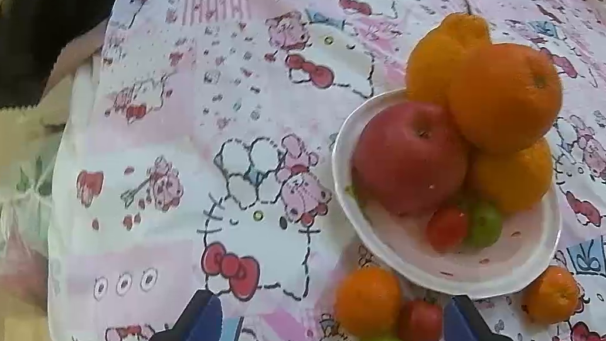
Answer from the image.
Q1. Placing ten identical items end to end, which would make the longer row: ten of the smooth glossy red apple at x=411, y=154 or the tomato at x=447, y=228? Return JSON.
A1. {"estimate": "the smooth glossy red apple"}

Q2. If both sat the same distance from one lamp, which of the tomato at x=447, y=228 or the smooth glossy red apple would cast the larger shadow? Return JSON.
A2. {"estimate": "the smooth glossy red apple"}

